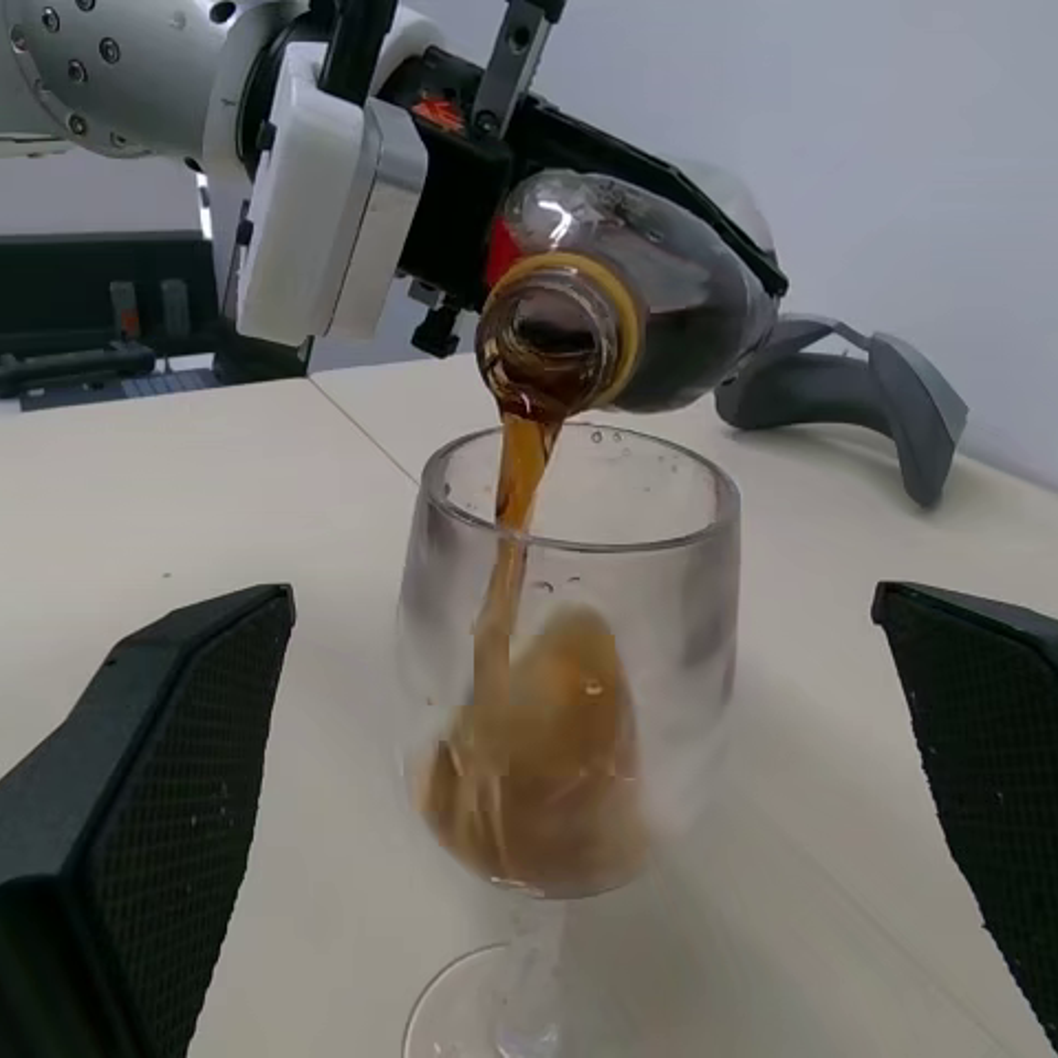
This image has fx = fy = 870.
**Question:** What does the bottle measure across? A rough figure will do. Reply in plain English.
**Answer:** I'd estimate 43mm.

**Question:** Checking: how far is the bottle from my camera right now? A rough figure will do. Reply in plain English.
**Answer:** Close to 163mm.

